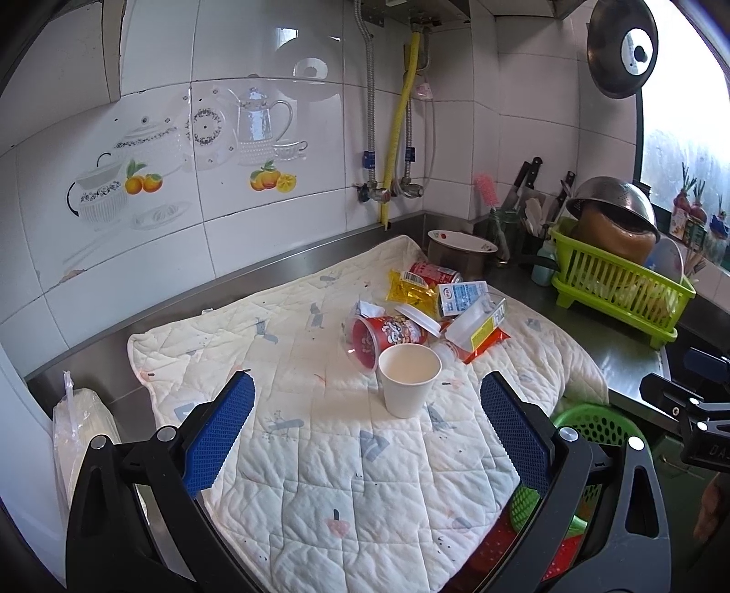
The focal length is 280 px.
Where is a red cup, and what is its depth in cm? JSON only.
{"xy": [373, 334], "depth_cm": 38.3}
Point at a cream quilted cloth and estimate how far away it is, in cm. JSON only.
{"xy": [333, 495], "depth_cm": 24.9}
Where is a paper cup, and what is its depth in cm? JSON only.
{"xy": [409, 369], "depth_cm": 34.7}
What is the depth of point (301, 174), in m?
0.513
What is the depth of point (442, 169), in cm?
74.8
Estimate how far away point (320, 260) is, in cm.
60.0
